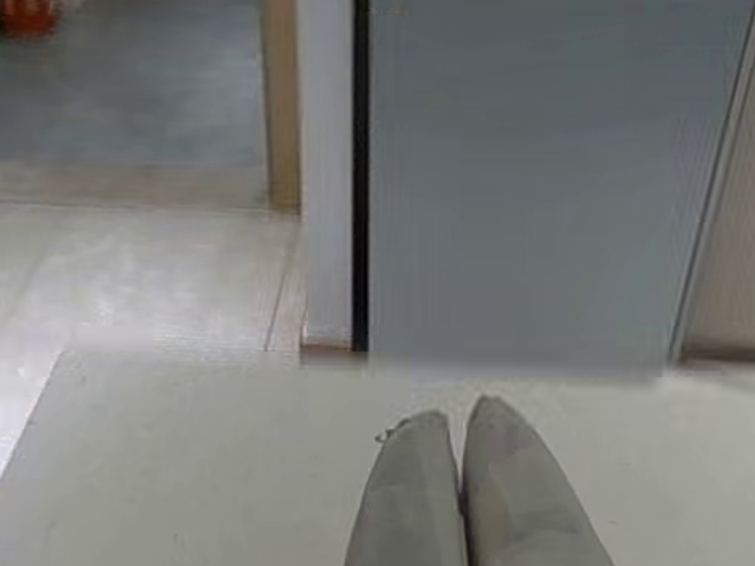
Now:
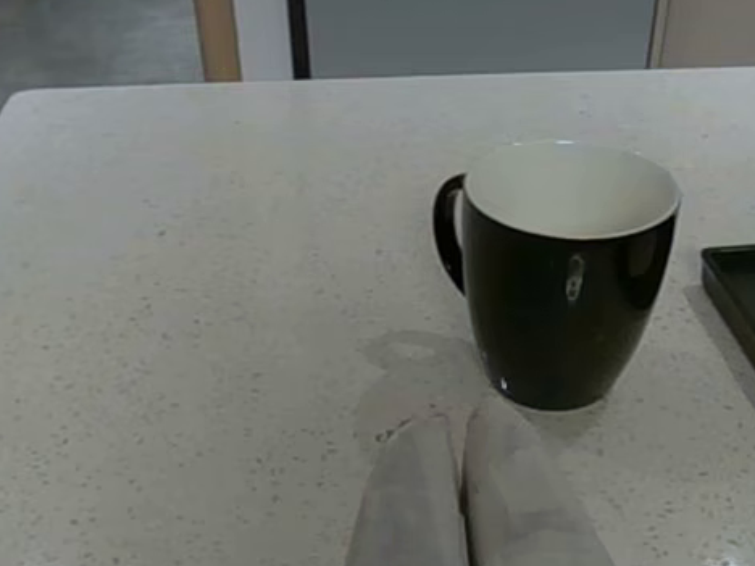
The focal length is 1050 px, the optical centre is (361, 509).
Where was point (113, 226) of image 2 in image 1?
[144, 562]
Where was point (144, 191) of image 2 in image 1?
[178, 511]
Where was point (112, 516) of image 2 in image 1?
out of view
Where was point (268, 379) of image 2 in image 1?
out of view
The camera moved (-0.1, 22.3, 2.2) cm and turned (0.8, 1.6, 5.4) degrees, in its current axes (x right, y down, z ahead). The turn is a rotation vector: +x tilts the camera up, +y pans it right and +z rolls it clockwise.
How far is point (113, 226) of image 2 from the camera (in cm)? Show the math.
In image 1: (144, 562)
Lens distortion: small
Without the rotation = (144, 562) rotated by (-0.8, -1.6, -5.4) degrees = (120, 599)
Parallax in y = 599 - 226 = 373 px
Pixels from centre = 599 - 509 = 90 px
Depth = (focal length × move down - pixels from centre × move ahead) / parallax = (1050 × 22.3 - 90 × 2.2) / 373 = (23415 - 198) / 373 = 23217 / 373 = 62.2 cm
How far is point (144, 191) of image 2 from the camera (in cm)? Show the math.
In image 1: (178, 511)
Lens distortion: small
Without the rotation = (178, 511) rotated by (-0.8, -1.6, -5.4) degrees = (149, 544)
Parallax in y = 544 - 191 = 353 px
Pixels from centre = 544 - 509 = 35 px
Depth = (focal length × move down - pixels from centre × move ahead) / parallax = (1050 × 22.3 - 35 × 2.2) / 353 = (23415 - 77) / 353 = 23338 / 353 = 66.1 cm
